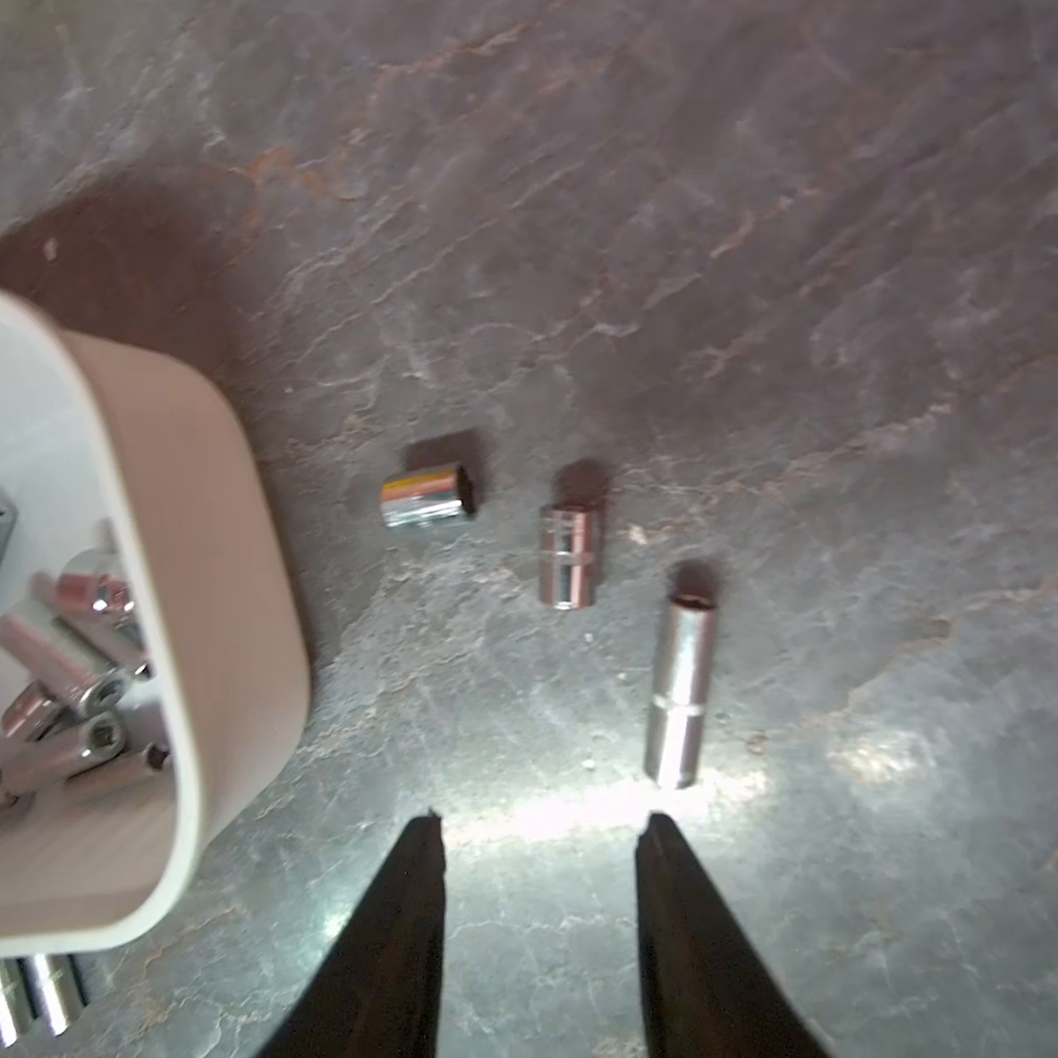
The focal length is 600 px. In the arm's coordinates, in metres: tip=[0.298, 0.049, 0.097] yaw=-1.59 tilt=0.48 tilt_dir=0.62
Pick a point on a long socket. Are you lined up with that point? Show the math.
Long socket: pixel (687, 627)
Where the gripper would land: (622, 669)
Offset right in the image ≈ 0.019 m
Offset up in the image ≈ 0.017 m
Image right, in the arm's axes = (cos(yaw), sin(yaw)) = (cos(-1.59), sin(-1.59)) = (-0.019, -1.000)
Image up, in the arm's axes = (-sin(yaw), cos(yaw)) = (1.000, -0.019)
Move = offset right · image right + offset up · image up = 0.019 · (-0.019, -1.000) + 0.017 · (1.000, -0.019) = (0.017, -0.019) m
Target = tip + move = (0.298, 0.049) + (0.017, -0.019) = (0.315, 0.030) m
Length of the move = √(0.017² + (-0.019)²) = 0.025 m
Lined up (within 0.02 m)? 0.025 ≥ 0.02, so no
